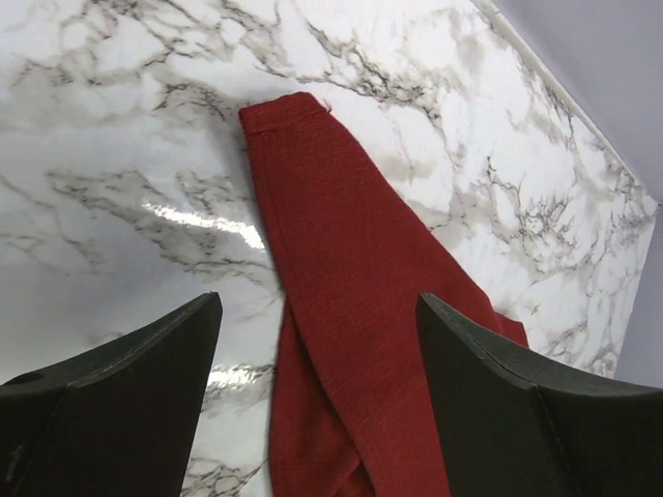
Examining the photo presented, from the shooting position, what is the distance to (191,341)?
122mm

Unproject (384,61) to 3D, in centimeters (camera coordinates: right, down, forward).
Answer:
(2.6, -10.0, 21.1)

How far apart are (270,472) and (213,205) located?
0.463 feet

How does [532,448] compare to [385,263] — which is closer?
[532,448]

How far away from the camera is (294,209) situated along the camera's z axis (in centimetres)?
18.5

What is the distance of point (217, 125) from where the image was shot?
0.534 ft

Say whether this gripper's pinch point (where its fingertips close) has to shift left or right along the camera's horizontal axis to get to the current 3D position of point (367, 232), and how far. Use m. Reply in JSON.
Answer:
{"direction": "right", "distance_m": 0.024}

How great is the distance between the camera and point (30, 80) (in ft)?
0.408

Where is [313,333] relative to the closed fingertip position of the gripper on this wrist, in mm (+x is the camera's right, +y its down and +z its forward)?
(-4, 21, 53)

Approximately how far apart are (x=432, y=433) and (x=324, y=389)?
8.7cm

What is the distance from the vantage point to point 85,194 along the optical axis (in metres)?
0.139

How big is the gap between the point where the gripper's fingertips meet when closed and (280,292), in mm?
51

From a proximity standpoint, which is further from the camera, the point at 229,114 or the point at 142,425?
the point at 229,114

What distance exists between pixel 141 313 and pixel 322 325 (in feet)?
0.281

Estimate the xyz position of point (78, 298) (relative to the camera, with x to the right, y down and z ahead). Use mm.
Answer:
(-91, 16, 143)

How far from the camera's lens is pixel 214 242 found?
0.561ft

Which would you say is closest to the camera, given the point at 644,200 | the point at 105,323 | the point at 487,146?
the point at 105,323

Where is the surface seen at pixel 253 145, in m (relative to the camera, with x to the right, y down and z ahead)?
(-0.032, -0.043, 0.162)

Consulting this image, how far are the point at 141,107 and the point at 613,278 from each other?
1.854 ft

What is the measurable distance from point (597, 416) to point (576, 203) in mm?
409

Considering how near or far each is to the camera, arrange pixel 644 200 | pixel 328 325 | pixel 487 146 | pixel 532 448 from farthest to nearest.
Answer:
pixel 644 200, pixel 487 146, pixel 328 325, pixel 532 448

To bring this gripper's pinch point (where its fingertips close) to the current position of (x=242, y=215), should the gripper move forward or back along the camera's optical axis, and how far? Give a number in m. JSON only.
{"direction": "forward", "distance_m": 0.028}

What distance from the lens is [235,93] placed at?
6.49 inches

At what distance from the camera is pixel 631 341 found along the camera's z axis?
0.604 metres

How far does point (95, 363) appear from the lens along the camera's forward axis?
0.085 metres

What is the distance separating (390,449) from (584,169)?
335 mm

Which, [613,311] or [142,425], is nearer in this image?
[142,425]
